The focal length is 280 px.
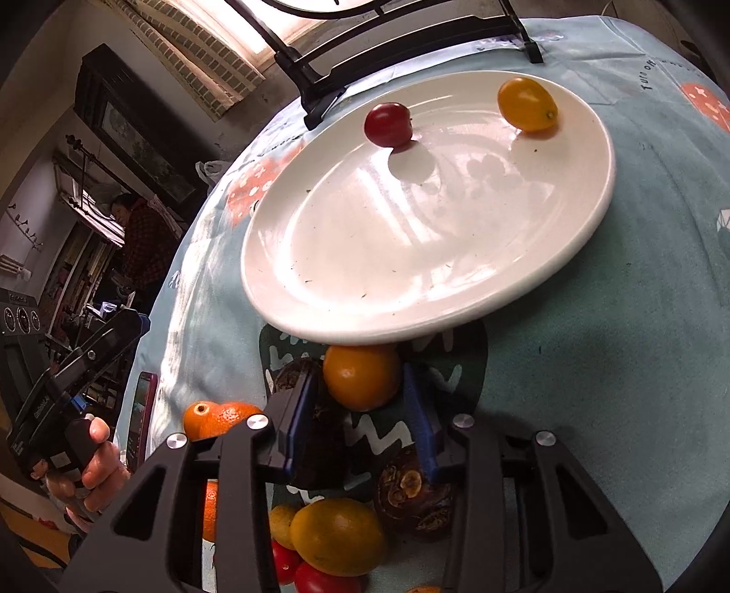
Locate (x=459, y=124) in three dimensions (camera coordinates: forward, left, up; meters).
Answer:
(0.180, -0.076, 0.136)

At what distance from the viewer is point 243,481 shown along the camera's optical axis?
5.2cm

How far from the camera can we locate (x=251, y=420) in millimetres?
77

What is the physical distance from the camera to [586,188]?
90mm

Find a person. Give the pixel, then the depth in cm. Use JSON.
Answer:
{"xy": [132, 219], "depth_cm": 134.8}

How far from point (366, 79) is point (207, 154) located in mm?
1373

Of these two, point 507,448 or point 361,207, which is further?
point 361,207

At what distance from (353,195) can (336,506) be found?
0.664 feet

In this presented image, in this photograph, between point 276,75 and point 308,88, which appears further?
point 276,75

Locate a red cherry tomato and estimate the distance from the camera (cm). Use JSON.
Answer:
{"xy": [388, 124], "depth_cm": 18.2}

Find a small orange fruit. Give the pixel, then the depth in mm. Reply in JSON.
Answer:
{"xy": [362, 376], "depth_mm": 110}

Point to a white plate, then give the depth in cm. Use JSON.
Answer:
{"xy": [410, 237], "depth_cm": 15.7}

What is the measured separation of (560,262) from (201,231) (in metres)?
0.458

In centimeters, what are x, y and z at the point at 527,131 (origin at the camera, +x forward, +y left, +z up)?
(14.1, -11.2, 11.2)

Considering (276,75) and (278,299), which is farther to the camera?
(276,75)

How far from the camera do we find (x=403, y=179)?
187 mm

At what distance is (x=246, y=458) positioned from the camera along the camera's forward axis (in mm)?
60

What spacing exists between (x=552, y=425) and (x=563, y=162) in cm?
13.8

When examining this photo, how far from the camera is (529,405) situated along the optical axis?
3.56 inches

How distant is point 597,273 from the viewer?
0.305ft

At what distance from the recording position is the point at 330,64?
0.805 m
